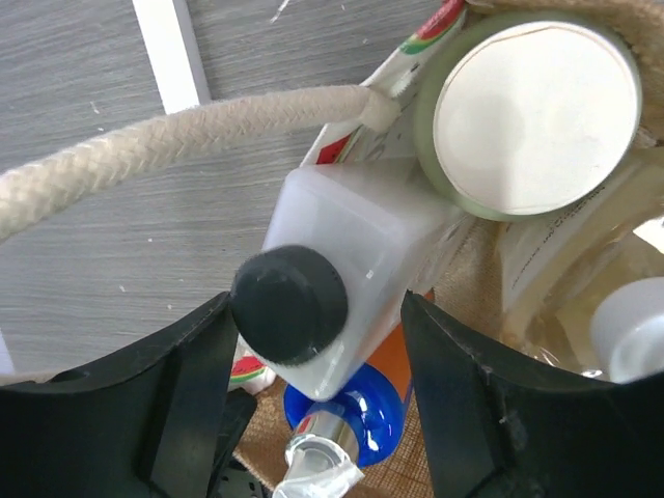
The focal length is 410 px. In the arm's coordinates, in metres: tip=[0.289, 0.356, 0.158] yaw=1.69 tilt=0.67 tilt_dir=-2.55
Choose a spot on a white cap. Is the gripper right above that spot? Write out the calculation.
White cap: pixel (628, 321)
Spot straight below the gripper: (320, 302)
Error right in the image ≈ 0.086 m
Error up in the image ≈ 0.018 m, after correcting for the viewing angle (in raw pixels, the point is below the landing spot)
Image right, in the arm's axes = (cos(yaw), sin(yaw)) = (cos(1.69), sin(1.69)) = (-0.119, 0.993)
Image up, in the arm's axes = (-sin(yaw), cos(yaw)) = (-0.993, -0.119)
Move = error right · image right + error up · image up = 0.086 · (-0.119, 0.993) + 0.018 · (-0.993, -0.119) = (-0.028, 0.083) m
Goal = tip + move = (0.289, 0.356) + (-0.028, 0.083) = (0.261, 0.439) m
Length of the move = √((-0.028)² + 0.083²) = 0.088 m
Lined up (within 0.02 m)? 0.088 ≥ 0.02, so no
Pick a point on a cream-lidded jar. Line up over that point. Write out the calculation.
Cream-lidded jar: pixel (529, 108)
Spot straight below the gripper: (320, 302)
Error right in the image ≈ 0.061 m
Error up in the image ≈ 0.065 m
Image right, in the arm's axes = (cos(yaw), sin(yaw)) = (cos(1.69), sin(1.69)) = (-0.119, 0.993)
Image up, in the arm's axes = (-sin(yaw), cos(yaw)) = (-0.993, -0.119)
Move = error right · image right + error up · image up = 0.061 · (-0.119, 0.993) + 0.065 · (-0.993, -0.119) = (-0.072, 0.053) m
Goal = tip + move = (0.289, 0.356) + (-0.072, 0.053) = (0.217, 0.409) m
Length of the move = √((-0.072)² + 0.053²) = 0.089 m
Lined up to begin with (within 0.02 m)? 0.089 ≥ 0.02, so no
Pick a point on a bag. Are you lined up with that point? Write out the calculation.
Bag: pixel (467, 291)
Spot straight below the gripper: (320, 302)
Error right in the image ≈ 0.051 m
Error up in the image ≈ -0.044 m, after correcting for the viewing angle (in raw pixels, the point is above the landing spot)
Image right, in the arm's axes = (cos(yaw), sin(yaw)) = (cos(1.69), sin(1.69)) = (-0.119, 0.993)
Image up, in the arm's axes = (-sin(yaw), cos(yaw)) = (-0.993, -0.119)
Move = error right · image right + error up · image up = 0.051 · (-0.119, 0.993) + (-0.044) · (-0.993, -0.119) = (0.038, 0.056) m
Goal = tip + move = (0.289, 0.356) + (0.038, 0.056) = (0.327, 0.412) m
Length of the move = √(0.038² + 0.056²) = 0.068 m
Lined up (within 0.02 m)? 0.068 ≥ 0.02, so no
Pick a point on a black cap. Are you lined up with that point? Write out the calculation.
Black cap: pixel (288, 300)
Spot straight below the gripper: (320, 302)
Error right in the image ≈ 0.003 m
Error up in the image ≈ 0.014 m
Image right, in the arm's axes = (cos(yaw), sin(yaw)) = (cos(1.69), sin(1.69)) = (-0.119, 0.993)
Image up, in the arm's axes = (-sin(yaw), cos(yaw)) = (-0.993, -0.119)
Move = error right · image right + error up · image up = 0.003 · (-0.119, 0.993) + 0.014 · (-0.993, -0.119) = (-0.014, 0.001) m
Goal = tip + move = (0.289, 0.356) + (-0.014, 0.001) = (0.275, 0.357) m
Length of the move = √((-0.014)² + 0.001²) = 0.014 m
Lined up (within 0.02 m)? 0.014 < 0.02, so yes
